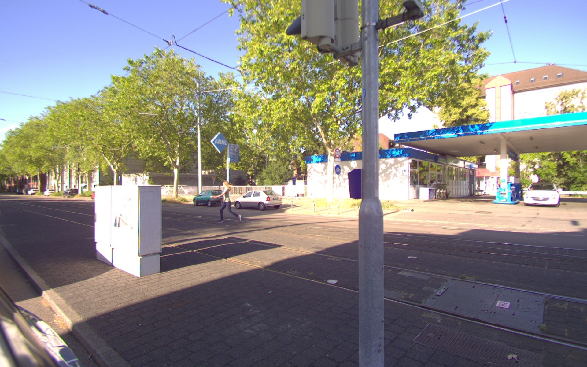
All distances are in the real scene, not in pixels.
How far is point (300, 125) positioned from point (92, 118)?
101 feet

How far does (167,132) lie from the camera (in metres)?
36.3

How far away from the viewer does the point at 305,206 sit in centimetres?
2223

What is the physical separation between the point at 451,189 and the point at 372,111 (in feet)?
113

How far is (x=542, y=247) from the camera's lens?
6658mm

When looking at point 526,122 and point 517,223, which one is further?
point 526,122

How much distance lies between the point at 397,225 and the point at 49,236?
11.8 metres

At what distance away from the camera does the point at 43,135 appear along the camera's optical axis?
5874 cm

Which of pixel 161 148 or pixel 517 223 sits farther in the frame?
pixel 161 148

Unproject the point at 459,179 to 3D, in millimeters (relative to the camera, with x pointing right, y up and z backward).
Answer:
(19460, 382, -34718)

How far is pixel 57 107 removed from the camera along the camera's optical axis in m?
50.2

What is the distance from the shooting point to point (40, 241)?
8.29 metres

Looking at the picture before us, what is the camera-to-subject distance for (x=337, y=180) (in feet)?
87.9

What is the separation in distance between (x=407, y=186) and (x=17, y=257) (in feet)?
71.8

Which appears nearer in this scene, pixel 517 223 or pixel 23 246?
pixel 23 246

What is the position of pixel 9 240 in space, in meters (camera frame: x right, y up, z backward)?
(-7.83, -1.58, -8.55)

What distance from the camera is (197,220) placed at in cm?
1300

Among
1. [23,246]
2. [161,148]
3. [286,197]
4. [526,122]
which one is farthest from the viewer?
[161,148]

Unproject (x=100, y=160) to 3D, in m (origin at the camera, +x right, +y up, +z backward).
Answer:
(-27.75, 3.14, -44.94)

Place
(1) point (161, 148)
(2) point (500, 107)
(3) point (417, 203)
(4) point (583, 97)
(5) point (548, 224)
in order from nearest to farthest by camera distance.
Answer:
(5) point (548, 224) < (3) point (417, 203) < (1) point (161, 148) < (4) point (583, 97) < (2) point (500, 107)

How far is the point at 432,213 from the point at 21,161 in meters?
74.5

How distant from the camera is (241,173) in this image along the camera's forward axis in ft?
194

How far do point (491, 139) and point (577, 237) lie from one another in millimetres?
15956
